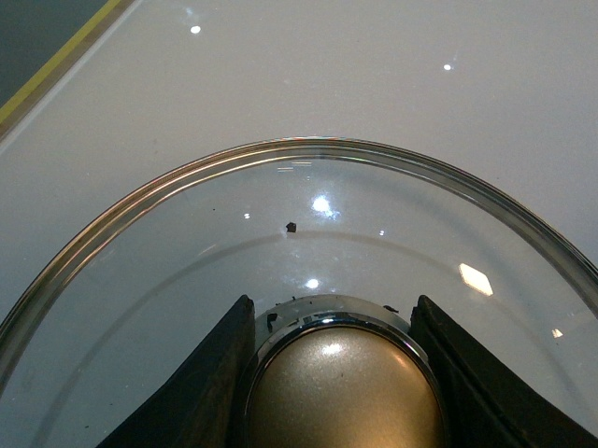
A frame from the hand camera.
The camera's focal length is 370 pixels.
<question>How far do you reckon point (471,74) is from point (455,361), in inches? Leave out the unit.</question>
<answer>10.3</answer>
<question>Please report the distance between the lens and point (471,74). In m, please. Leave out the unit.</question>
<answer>0.272</answer>
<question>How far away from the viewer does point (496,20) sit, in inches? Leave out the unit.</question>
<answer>12.1</answer>
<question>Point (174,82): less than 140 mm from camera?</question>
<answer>No</answer>
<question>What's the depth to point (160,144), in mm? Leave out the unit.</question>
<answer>237</answer>
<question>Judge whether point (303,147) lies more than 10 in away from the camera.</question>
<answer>No</answer>
